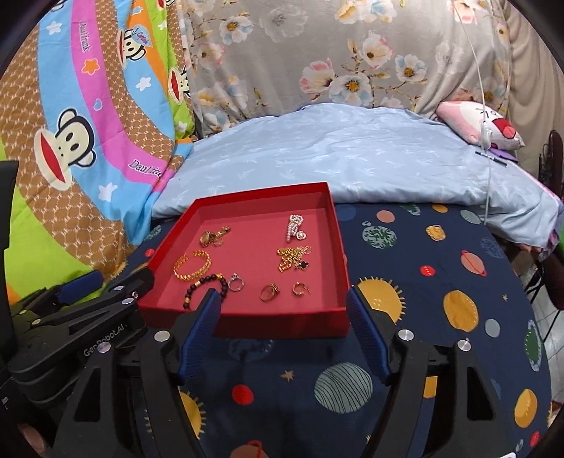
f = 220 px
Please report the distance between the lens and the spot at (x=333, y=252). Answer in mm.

278

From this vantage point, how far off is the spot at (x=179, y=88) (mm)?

735

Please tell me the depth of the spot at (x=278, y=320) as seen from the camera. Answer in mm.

171

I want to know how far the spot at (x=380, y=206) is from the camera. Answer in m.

0.353

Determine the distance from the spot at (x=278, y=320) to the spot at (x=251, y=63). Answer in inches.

43.8

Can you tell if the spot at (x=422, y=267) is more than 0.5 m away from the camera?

No.

